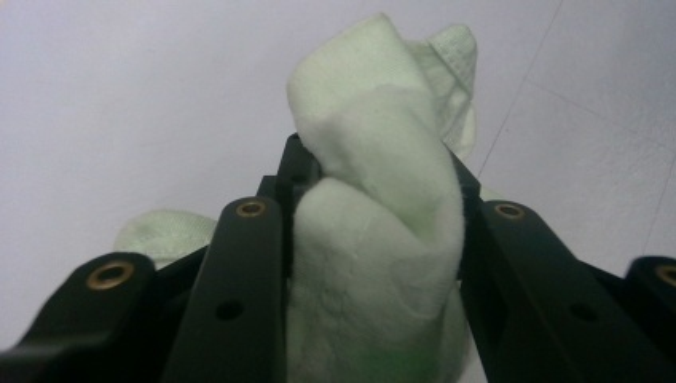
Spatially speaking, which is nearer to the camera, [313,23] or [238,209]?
[238,209]

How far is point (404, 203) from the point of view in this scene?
3.03 inches

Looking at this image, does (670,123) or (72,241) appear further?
(670,123)

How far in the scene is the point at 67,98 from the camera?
0.198m

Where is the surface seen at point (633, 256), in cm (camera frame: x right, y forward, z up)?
(15.4, 17.8, -3.4)

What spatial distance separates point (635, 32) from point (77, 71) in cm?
34.0

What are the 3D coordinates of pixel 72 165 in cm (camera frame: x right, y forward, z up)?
(-14.5, 18.7, 1.4)

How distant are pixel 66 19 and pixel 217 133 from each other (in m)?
0.124

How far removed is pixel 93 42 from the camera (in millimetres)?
207

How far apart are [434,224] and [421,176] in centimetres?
1.1

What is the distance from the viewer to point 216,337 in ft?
0.162

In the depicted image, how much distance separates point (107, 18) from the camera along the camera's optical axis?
0.692 ft

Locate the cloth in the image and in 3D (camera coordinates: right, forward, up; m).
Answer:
(375, 240), at (0.008, 0.072, -0.010)

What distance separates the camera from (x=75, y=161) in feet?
0.617

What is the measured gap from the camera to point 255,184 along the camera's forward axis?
187mm

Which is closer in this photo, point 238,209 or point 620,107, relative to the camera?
point 238,209

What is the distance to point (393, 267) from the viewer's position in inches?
2.78

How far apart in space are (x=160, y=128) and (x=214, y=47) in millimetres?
59
